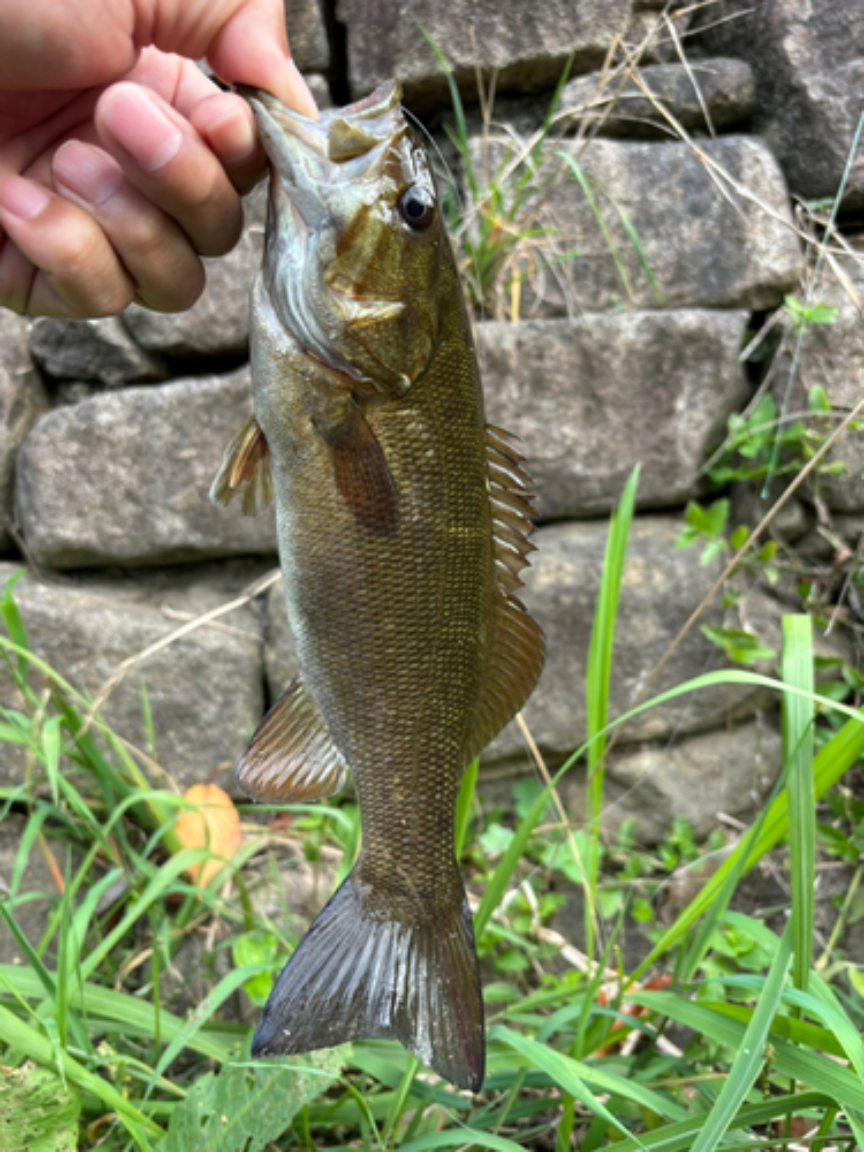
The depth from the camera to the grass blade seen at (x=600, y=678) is 474 millimeters.
